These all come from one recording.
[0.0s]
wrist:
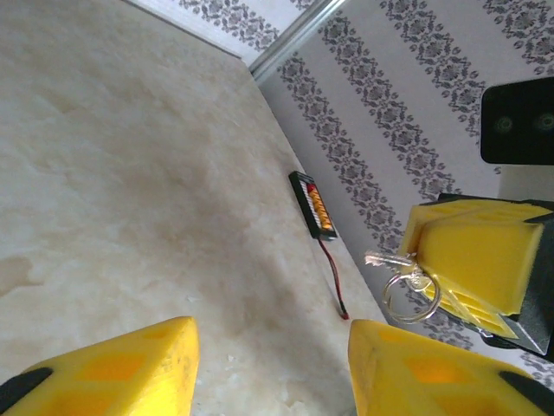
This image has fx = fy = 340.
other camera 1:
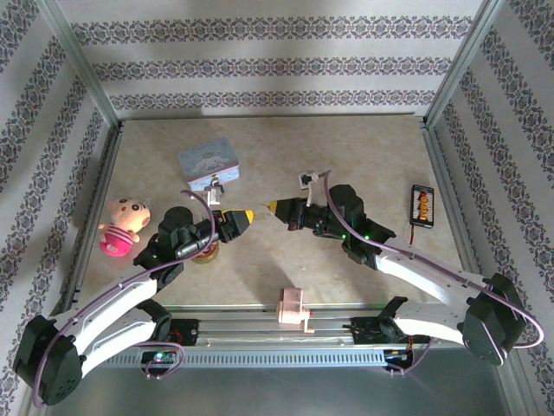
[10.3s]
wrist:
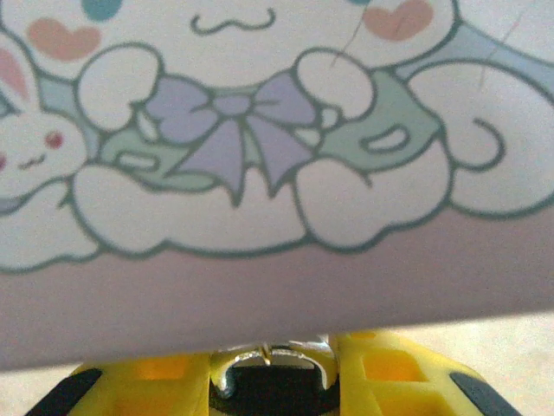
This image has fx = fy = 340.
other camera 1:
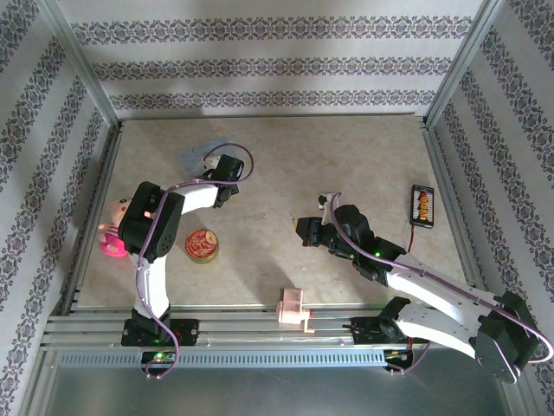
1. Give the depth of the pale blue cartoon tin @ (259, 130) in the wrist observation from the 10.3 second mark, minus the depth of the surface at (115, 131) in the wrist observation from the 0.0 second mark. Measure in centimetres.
-35.1
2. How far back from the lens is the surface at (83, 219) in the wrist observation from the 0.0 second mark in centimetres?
30.4
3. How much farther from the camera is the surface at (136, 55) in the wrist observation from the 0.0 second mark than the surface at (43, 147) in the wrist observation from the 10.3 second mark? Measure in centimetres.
45.9
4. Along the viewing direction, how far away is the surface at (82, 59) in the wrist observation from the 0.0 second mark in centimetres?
40.8
